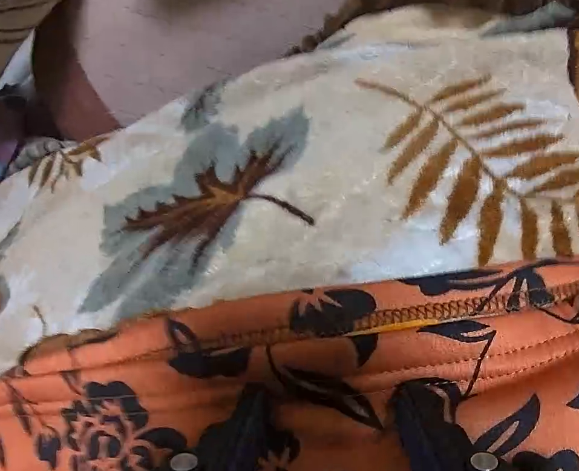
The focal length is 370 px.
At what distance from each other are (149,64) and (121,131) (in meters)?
0.07

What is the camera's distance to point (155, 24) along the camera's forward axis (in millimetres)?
286

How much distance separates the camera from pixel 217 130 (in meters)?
0.26

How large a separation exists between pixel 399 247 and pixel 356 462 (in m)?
0.09

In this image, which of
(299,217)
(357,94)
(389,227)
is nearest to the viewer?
(389,227)

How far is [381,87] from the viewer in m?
0.23

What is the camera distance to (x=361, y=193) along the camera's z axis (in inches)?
7.25

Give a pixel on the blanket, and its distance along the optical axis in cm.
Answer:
(323, 157), 20.9 cm

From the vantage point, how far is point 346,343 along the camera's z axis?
0.11m

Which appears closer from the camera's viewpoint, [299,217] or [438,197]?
[438,197]

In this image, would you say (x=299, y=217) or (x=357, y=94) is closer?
(x=299, y=217)

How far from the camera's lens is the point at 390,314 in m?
0.11

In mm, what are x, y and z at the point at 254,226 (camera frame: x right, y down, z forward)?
(-18, -5, 195)

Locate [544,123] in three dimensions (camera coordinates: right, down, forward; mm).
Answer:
(147, -73, 178)

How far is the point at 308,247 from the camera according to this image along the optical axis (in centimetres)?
17.5

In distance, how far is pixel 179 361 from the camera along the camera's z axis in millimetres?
126

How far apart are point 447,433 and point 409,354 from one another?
31 millimetres

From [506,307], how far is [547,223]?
0.07 meters
